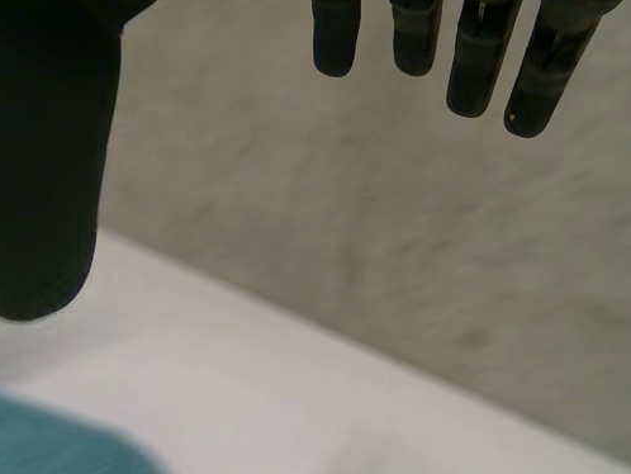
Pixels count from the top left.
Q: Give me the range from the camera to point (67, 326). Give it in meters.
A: Around 0.533 meters.
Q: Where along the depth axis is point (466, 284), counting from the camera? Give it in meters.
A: Around 0.616 meters.
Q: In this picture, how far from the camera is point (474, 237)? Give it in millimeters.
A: Around 605 millimeters.
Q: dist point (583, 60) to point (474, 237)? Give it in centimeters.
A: Around 22.4 centimeters.
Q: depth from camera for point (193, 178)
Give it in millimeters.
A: Around 764 millimeters.
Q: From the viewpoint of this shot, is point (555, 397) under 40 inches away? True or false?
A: True.
